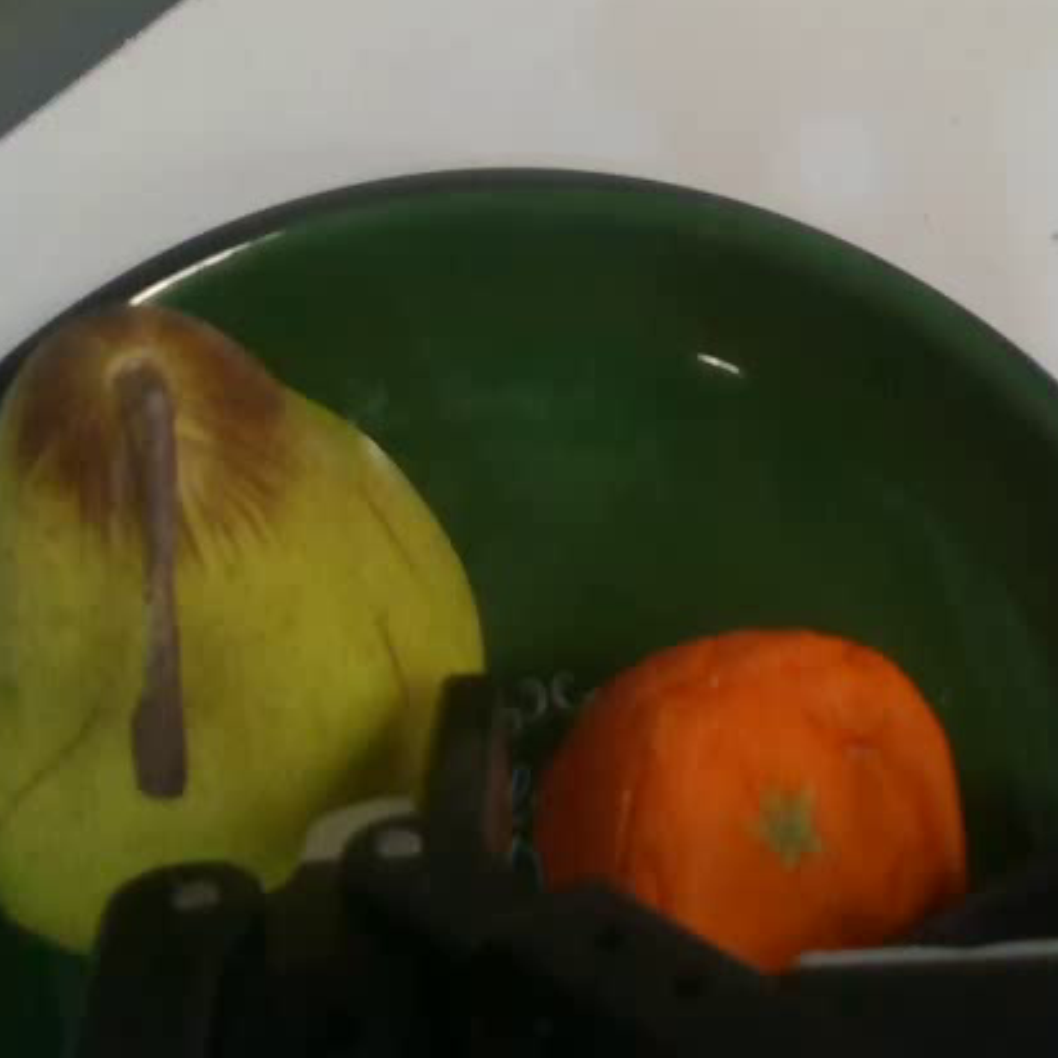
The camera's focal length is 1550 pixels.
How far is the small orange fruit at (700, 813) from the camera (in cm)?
21.9
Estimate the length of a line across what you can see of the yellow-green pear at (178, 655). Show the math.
Actual size ≈ 7.2 cm
Opposite edges: (35, 932), (311, 402)
Size in the image = √((311 - 35)² + (932 - 402)²) = 598 px
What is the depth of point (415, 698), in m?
0.193
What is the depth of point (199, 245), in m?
0.243
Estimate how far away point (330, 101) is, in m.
0.294
